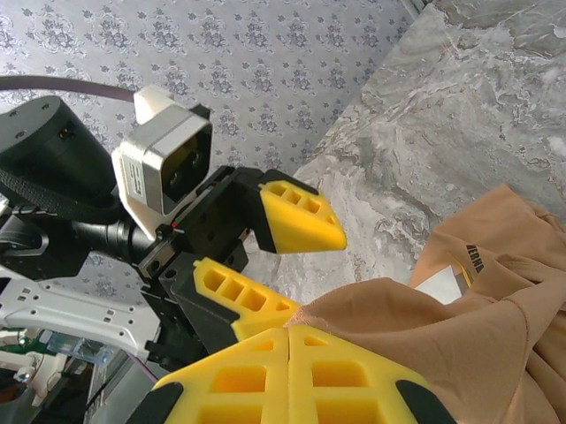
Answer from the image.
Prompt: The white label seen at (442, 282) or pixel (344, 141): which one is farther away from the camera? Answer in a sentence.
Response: From the camera's viewpoint, the farther of the white label seen at (442, 282) and pixel (344, 141) is pixel (344, 141).

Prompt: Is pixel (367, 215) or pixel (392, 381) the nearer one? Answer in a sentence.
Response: Checking pixel (367, 215) against pixel (392, 381), the one with less depth is pixel (392, 381).

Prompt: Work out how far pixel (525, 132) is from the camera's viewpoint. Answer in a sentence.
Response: Pixel (525, 132) has a depth from the camera of 390mm.

